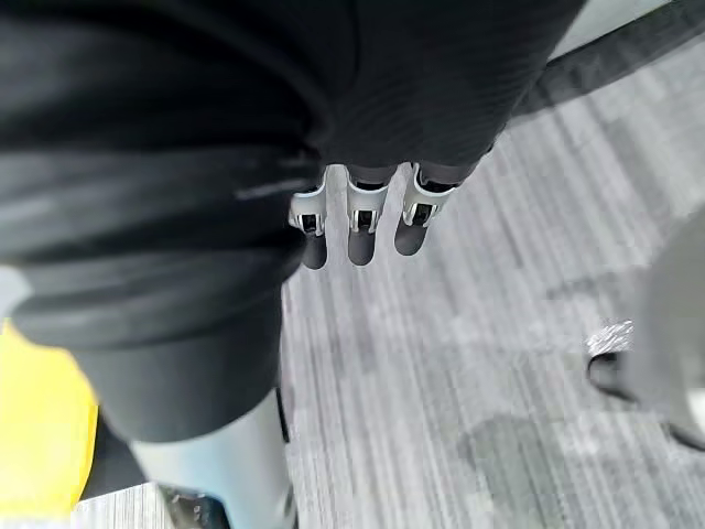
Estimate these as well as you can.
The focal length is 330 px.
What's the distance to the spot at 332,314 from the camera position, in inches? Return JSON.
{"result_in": 29.8}
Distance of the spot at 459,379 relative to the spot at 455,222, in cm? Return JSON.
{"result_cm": 29.7}
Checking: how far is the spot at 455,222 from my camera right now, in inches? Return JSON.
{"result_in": 25.6}
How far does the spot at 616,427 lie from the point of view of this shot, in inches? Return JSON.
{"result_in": 18.6}
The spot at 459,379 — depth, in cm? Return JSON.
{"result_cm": 58.7}
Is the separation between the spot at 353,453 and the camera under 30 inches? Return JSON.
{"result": true}
